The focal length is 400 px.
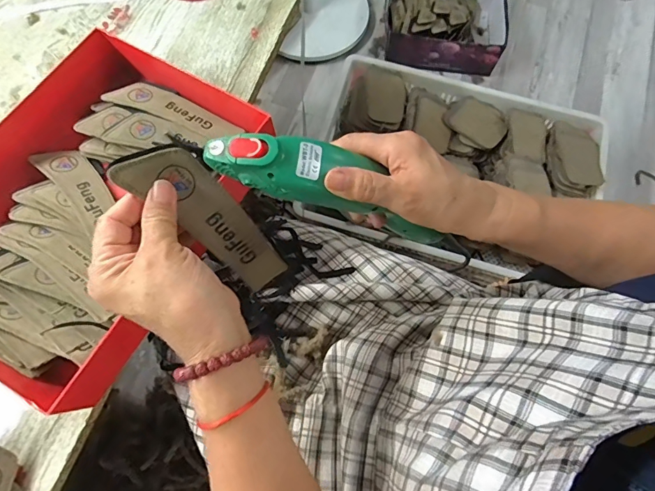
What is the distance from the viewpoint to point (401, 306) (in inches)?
17.98

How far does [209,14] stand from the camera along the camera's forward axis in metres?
0.543

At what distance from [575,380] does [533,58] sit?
3.990ft

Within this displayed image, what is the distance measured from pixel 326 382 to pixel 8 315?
31.3 cm

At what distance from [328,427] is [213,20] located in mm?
525

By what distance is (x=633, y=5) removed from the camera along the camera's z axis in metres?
1.195

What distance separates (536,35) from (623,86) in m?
0.300

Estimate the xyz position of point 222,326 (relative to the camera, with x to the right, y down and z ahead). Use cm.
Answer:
(-6.3, 4.9, 25.3)

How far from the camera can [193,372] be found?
244 mm

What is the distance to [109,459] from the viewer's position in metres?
0.815

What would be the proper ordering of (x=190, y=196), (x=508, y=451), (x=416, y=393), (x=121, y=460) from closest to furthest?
(x=508, y=451) → (x=190, y=196) → (x=416, y=393) → (x=121, y=460)

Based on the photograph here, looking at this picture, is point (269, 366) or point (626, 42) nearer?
point (269, 366)

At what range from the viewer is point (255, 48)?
0.519m

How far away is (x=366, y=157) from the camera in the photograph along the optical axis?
0.962 feet

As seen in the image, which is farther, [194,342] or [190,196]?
[190,196]

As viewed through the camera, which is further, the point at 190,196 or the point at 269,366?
the point at 269,366

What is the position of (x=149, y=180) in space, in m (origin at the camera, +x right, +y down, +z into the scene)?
(-0.116, -0.043, 0.269)

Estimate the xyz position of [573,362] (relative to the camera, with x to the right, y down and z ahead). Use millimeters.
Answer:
(143, 67, 230)

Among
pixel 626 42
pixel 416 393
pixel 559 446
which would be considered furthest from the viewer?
pixel 626 42

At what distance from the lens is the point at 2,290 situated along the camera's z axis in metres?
0.409

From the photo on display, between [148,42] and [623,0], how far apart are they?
1463 mm

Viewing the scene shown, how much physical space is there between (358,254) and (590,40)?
1.179 meters

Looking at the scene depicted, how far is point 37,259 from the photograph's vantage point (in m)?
0.417
